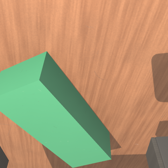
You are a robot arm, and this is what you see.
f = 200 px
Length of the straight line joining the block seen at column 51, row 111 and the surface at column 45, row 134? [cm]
2.5
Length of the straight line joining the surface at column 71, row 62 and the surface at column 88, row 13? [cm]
3.3
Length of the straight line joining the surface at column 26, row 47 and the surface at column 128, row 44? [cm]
5.8
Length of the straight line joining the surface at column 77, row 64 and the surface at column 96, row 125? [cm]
5.3
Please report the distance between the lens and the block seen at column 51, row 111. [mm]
118
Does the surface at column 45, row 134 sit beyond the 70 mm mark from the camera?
Yes.
